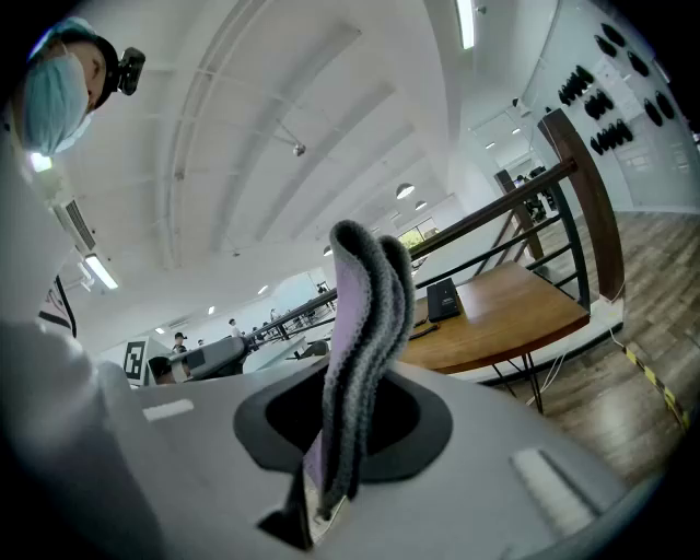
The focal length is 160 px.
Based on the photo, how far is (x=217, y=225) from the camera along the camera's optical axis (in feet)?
12.262

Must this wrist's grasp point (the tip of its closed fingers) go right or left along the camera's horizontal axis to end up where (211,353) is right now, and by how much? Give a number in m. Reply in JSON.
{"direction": "left", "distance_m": 0.158}

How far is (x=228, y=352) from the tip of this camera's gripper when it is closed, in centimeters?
15.5

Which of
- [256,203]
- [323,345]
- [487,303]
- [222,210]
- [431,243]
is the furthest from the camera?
[256,203]

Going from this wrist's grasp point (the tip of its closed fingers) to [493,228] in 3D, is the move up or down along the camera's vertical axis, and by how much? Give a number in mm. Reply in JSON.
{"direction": "up", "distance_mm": 735}

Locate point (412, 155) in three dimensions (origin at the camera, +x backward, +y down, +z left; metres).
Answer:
(-4.590, -4.007, -2.208)

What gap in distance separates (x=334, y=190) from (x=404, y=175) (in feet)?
9.035

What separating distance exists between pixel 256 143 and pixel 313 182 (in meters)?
1.996

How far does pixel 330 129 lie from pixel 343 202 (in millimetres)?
2931

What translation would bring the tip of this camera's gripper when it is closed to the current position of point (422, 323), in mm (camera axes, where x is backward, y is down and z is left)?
(-633, 173, -373)

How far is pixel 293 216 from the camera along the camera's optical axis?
5240 millimetres

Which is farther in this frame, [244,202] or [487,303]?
[244,202]

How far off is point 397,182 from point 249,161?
5.108m

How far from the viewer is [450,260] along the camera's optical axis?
7.543ft

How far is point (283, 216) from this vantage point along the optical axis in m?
5.000

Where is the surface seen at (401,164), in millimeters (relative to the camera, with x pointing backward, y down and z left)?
(-4884, -3814, -1893)

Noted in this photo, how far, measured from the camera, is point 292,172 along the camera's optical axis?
3617mm

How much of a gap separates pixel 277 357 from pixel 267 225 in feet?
15.476

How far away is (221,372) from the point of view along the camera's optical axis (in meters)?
0.161

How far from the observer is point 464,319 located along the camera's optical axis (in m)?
0.566

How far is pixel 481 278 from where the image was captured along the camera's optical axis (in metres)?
0.760

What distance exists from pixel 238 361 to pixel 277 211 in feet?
17.413

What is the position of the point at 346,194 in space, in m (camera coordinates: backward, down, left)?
(-5.404, -2.850, 0.010)

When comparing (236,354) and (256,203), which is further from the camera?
(256,203)

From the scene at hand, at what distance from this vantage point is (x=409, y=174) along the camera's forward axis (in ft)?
17.812

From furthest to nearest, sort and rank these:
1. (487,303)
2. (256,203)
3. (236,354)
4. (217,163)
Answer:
(256,203) → (217,163) → (487,303) → (236,354)

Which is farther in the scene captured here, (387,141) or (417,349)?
(387,141)
